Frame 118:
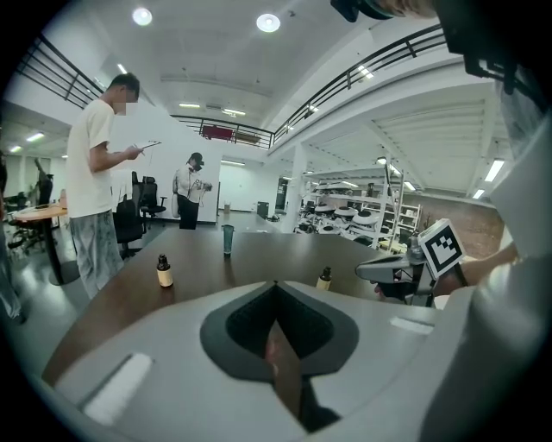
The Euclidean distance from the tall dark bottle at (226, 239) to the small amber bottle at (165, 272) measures 0.2 metres.
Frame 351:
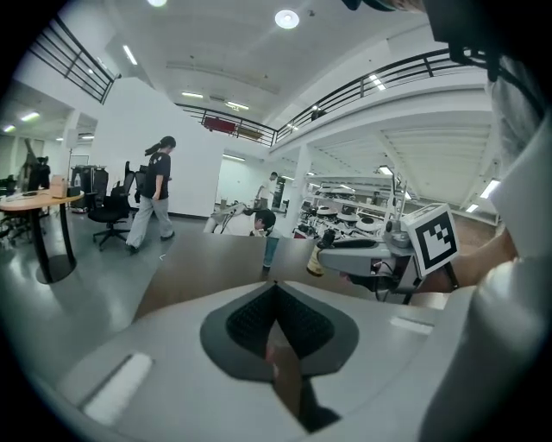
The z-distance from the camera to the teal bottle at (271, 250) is 0.4 metres.
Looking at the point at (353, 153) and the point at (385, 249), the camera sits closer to the point at (385, 249).
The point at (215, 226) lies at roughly 1.4 metres from the camera.
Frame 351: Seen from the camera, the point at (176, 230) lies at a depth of 2.2 metres.
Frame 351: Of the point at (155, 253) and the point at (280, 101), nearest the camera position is the point at (155, 253).
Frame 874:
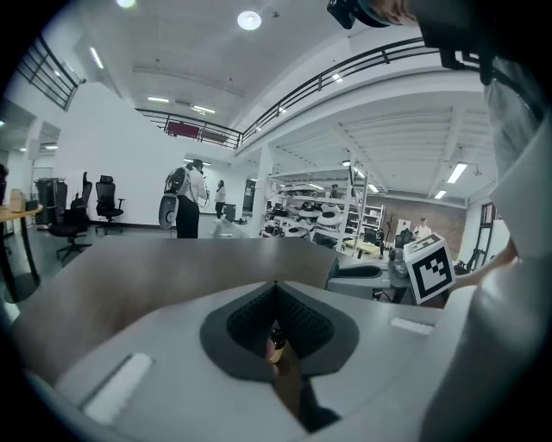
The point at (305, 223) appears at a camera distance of 1.9 metres.
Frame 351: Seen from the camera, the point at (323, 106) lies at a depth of 2.5 metres.
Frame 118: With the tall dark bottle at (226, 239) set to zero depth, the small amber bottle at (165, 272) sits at -0.2 metres.
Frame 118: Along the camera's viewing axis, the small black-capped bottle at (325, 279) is 0.3 metres out.
